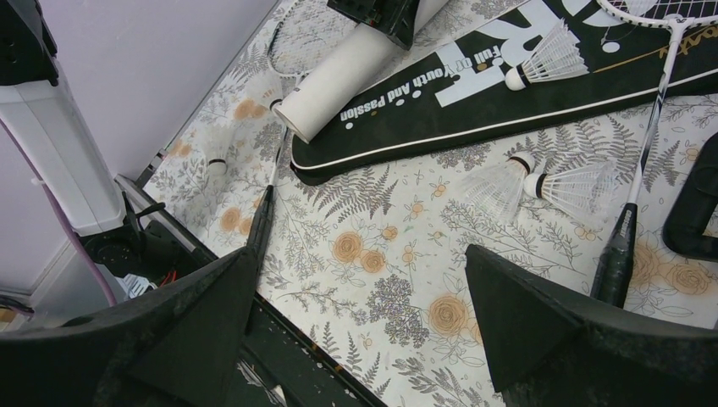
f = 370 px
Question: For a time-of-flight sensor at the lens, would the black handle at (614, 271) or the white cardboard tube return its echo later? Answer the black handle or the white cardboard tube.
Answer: The white cardboard tube

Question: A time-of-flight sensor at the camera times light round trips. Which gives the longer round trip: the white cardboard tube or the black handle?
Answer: The white cardboard tube

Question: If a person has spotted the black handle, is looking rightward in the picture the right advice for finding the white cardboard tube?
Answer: No

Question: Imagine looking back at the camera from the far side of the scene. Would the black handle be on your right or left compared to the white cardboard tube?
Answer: Left

